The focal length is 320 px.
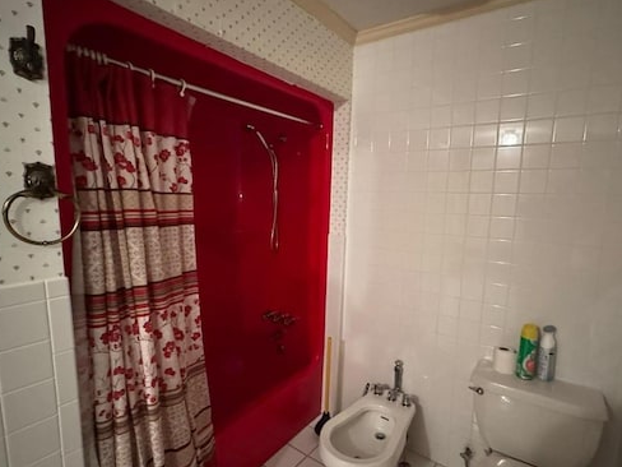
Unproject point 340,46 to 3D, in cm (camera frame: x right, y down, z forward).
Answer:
(15, -91, 159)

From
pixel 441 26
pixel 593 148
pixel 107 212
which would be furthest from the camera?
pixel 441 26

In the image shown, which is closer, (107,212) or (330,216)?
(107,212)

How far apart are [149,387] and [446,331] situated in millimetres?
1249

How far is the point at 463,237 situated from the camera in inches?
56.0

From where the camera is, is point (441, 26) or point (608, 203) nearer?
point (608, 203)

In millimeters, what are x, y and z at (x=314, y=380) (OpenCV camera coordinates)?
(25, 873, 1861)

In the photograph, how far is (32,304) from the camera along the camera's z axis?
764 millimetres

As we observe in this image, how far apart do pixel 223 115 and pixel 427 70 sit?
104cm

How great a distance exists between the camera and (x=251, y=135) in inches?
73.1

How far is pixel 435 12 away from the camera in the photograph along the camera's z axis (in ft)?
4.65

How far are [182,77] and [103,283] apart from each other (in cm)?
83

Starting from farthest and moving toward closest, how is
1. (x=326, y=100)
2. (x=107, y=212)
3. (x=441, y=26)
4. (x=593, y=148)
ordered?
(x=326, y=100), (x=441, y=26), (x=593, y=148), (x=107, y=212)

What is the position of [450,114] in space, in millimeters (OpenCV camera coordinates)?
(632, -532, 1426)

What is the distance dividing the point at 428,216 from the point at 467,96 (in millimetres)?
542

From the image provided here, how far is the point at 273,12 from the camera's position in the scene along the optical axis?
1.27 m

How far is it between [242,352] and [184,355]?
78 cm

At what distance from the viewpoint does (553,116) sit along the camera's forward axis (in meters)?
1.21

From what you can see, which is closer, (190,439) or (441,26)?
(190,439)

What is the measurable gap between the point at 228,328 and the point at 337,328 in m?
0.63

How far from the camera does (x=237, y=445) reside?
146 centimetres

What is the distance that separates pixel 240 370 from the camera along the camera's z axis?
6.15 feet

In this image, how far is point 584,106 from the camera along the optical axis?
3.80 feet
